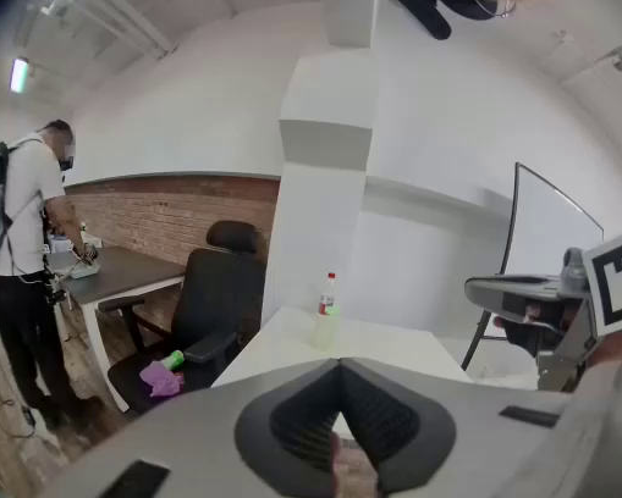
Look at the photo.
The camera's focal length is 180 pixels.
Next, the distance between the spot at (479, 230) and the spot at (478, 226).
A. 24 millimeters
B. 45 millimeters
A
For this image, determine the depth of the spot at (478, 226).
A. 858 millimeters
B. 488 millimeters
C. 277 millimeters
A
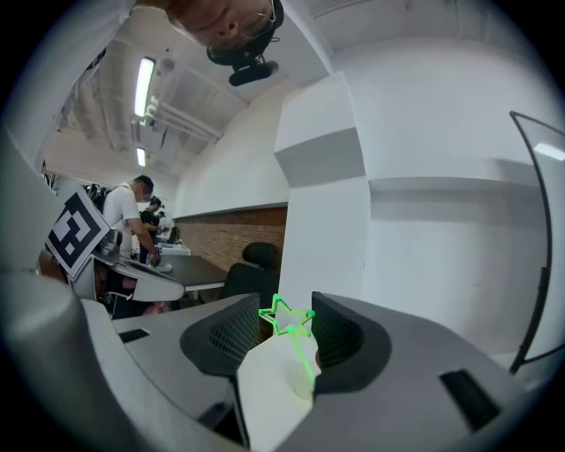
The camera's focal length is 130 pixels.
Next, the distance between the spot at (181, 247) and the spot at (372, 164).
A. 1659 millimeters
B. 2892 millimeters
B
For this image, determine the depth of the spot at (257, 172).
A. 1582 millimeters
B. 1023 millimeters
B
